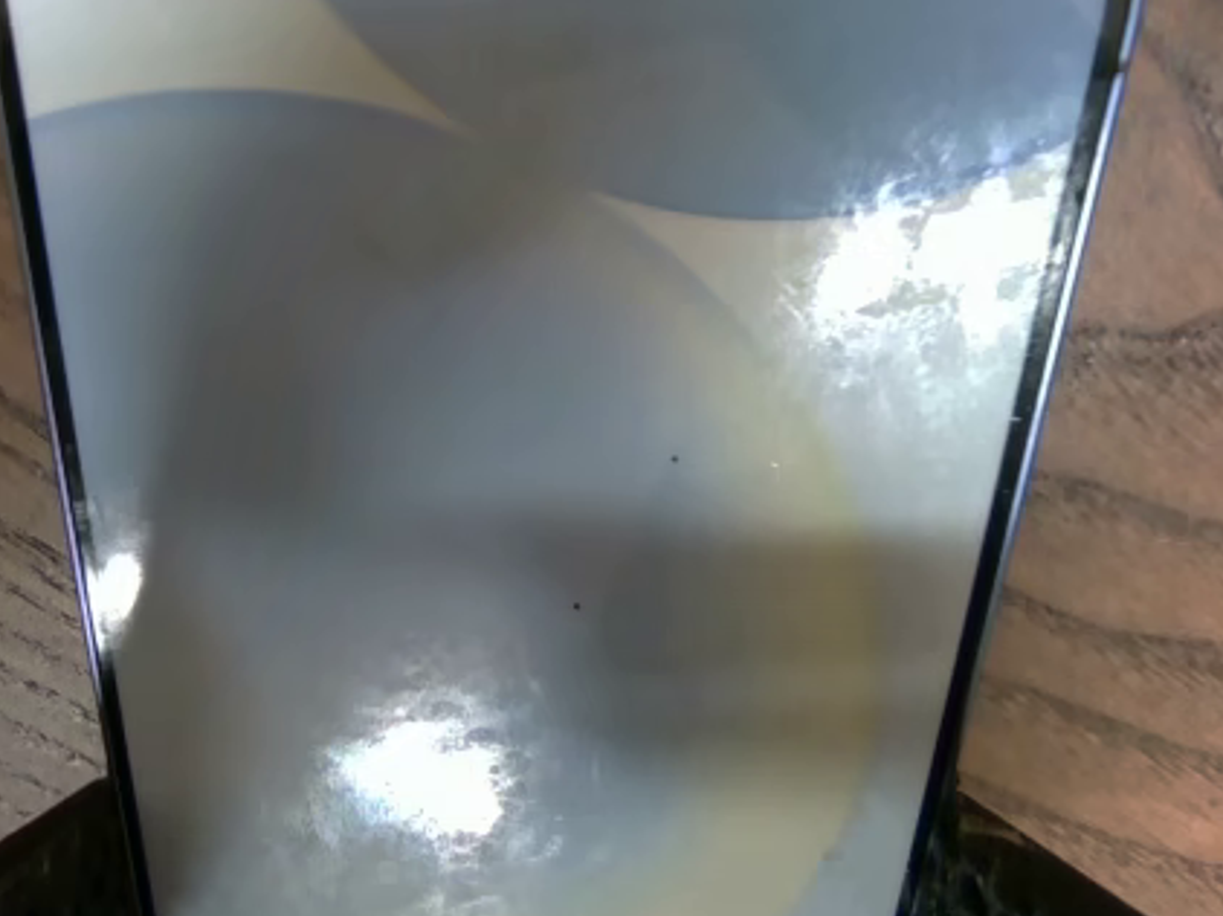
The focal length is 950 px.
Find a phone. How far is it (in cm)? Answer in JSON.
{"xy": [554, 271], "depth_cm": 7.4}
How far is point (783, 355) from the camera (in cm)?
7.6
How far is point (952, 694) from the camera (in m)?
0.09
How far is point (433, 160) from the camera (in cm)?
7.2
